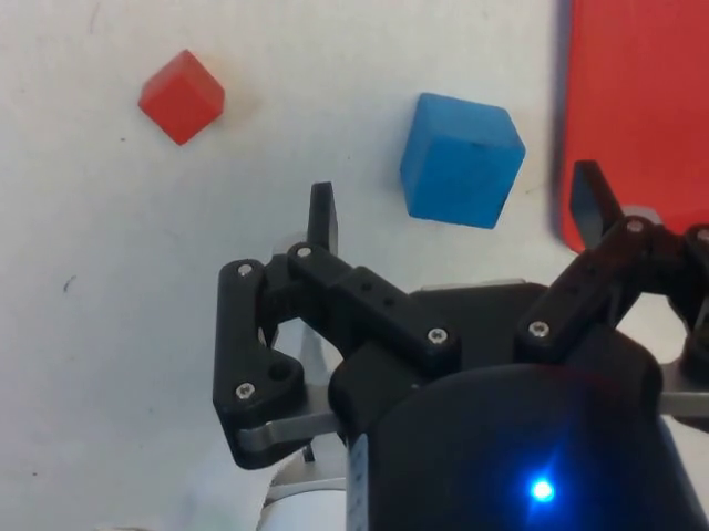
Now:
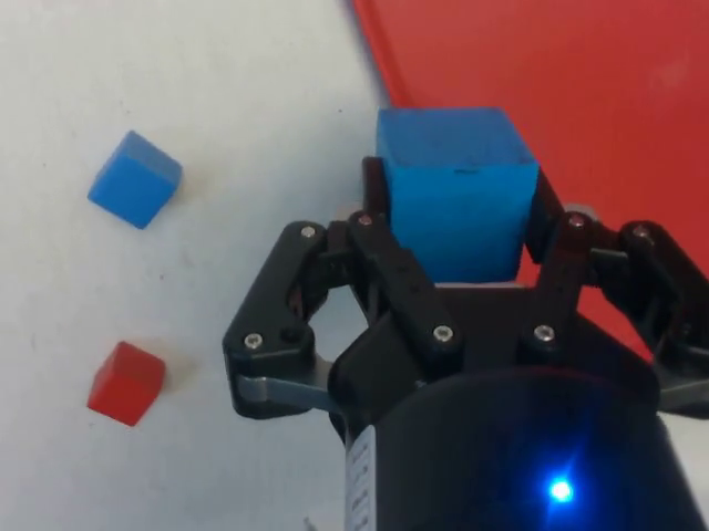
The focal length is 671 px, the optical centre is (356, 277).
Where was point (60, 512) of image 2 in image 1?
[60, 234]
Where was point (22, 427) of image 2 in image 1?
[49, 121]
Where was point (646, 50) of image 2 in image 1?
out of view
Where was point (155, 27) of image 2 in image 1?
out of view
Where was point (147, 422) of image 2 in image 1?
[184, 156]
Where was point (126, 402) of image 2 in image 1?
[182, 112]
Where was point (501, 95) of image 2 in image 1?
out of view
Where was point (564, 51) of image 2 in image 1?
out of view
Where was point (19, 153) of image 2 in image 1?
out of view
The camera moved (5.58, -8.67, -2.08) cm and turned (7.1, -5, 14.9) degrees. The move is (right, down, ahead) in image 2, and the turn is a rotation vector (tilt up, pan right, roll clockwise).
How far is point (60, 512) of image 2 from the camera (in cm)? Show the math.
Match in image 1: (60, 234)
Lens distortion: small
Without the rotation = (60, 234) rotated by (-7.1, 5, -14.9) degrees = (135, 385)
Parallax in y = 385 - 512 = -127 px
Pixels from centre = 385 - 277 = 108 px
Depth = (focal length * move down - pixels from centre * move ahead) / parallax = (671 * (-8.67) - 108 * (-2.08)) / (-127) = (-5817.57 - (-224.64)) / (-127) = -5592.93 / (-127) = 44.0 cm
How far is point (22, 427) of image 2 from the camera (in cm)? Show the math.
Match in image 1: (49, 121)
Lens distortion: small
Without the rotation = (49, 121) rotated by (-7.1, 5, -14.9) degrees = (103, 282)
Parallax in y = 282 - 427 = -145 px
Pixels from centre = 282 - 277 = 5 px
Depth = (focal length * move down - pixels from centre * move ahead) / parallax = (671 * (-8.67) - 5 * (-2.08)) / (-145) = (-5817.57 - (-10.4)) / (-145) = -5807.17 / (-145) = 40.0 cm
